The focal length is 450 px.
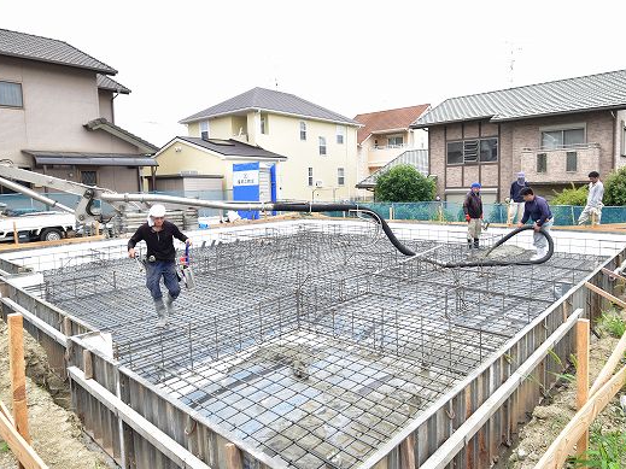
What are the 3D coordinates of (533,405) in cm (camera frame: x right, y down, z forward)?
(192, 149, 391)

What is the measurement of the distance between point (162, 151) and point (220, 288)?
17969mm

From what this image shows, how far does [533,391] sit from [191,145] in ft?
65.8

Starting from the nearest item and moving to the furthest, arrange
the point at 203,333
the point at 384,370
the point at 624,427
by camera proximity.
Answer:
the point at 624,427
the point at 384,370
the point at 203,333

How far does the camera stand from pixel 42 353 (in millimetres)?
5079

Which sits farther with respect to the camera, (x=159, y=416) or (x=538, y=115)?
(x=538, y=115)

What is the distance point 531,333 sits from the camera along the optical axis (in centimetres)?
378

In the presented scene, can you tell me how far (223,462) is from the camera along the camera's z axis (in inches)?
97.2

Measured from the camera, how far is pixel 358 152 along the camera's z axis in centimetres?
3102

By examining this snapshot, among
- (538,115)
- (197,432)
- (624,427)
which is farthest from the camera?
(538,115)

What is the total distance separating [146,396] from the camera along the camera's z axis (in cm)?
307

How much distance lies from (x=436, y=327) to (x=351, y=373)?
1392 mm

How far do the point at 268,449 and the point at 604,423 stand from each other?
8.20ft

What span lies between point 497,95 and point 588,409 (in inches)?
717

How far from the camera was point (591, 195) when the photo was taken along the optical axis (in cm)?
948

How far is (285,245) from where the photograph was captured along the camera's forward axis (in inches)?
417

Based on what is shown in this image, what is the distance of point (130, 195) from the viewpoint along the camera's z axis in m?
5.83

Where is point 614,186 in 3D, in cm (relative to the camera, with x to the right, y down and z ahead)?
(873, -140, 1279)

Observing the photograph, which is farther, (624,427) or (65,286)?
(65,286)

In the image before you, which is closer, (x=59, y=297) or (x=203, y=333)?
(x=203, y=333)

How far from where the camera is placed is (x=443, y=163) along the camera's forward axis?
18.6m

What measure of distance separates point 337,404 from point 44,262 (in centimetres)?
747

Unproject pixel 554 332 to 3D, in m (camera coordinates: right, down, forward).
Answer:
(2.30, 0.93, 4.26)
